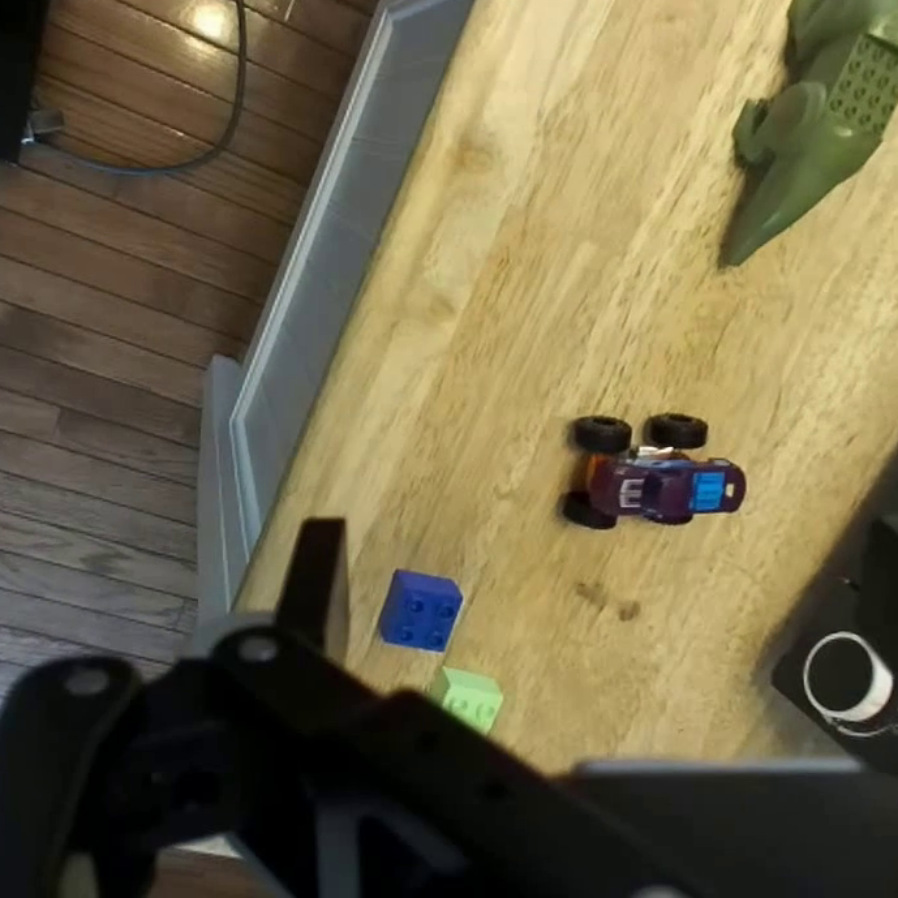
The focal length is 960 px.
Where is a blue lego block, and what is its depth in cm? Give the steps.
Location: (425, 600)
Endpoints: (411, 647), (429, 575)
Apparent size = sqrt((429 - 411)^2 + (647 - 575)^2) = 74 px
True size: about 3.6 cm
Distance = focal length * true size / apparent size = 960 * 3.6 / 74 = 46.7 cm
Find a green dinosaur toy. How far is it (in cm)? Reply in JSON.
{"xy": [859, 22], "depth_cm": 39.6}
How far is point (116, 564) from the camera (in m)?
1.452
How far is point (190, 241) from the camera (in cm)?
130.8
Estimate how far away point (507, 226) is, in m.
0.438
